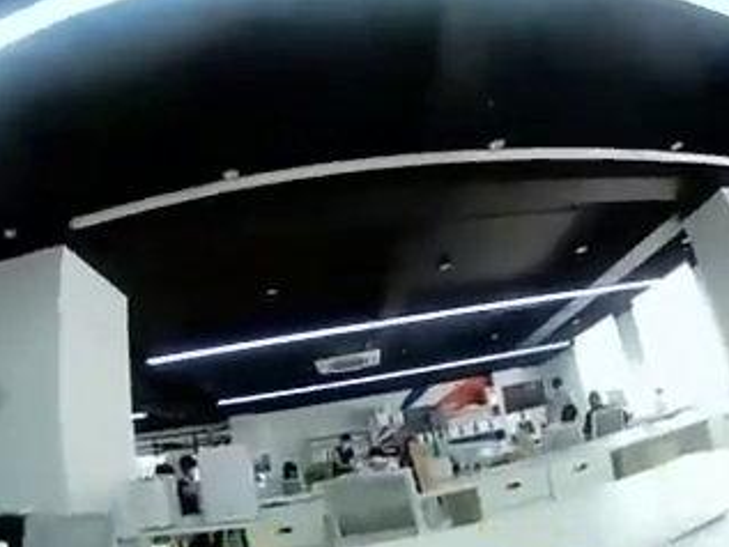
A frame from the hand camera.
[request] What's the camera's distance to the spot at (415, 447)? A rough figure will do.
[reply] 250 cm.
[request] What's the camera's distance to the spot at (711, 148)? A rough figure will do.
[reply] 339 cm.
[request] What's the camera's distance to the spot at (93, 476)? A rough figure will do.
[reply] 247 cm.
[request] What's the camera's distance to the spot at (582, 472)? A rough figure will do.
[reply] 231 cm.
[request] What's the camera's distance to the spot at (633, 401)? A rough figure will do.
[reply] 505 cm.
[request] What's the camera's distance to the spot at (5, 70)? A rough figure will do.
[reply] 172 cm.
